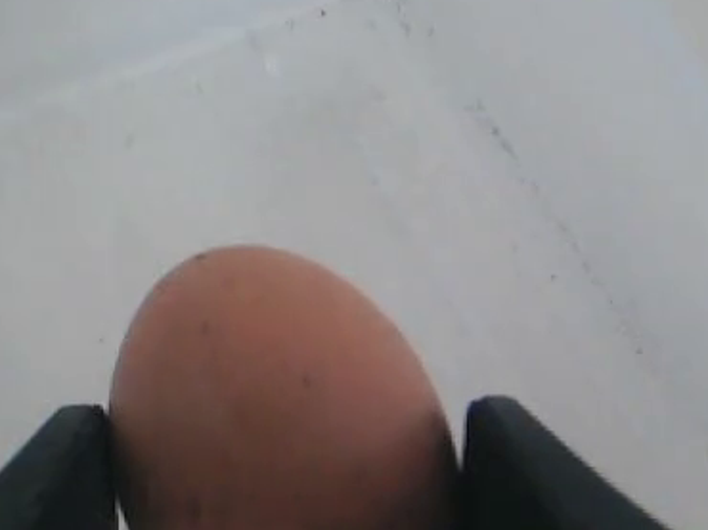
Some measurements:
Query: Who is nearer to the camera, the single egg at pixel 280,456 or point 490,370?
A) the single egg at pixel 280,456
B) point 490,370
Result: A
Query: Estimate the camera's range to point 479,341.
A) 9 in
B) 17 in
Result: A
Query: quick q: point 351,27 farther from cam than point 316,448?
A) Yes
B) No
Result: A
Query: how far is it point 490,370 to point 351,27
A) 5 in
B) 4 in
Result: B
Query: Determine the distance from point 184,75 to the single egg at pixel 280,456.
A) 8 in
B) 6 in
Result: B
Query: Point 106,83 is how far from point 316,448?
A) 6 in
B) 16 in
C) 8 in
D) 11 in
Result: A
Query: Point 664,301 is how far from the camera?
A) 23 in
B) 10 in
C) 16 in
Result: B
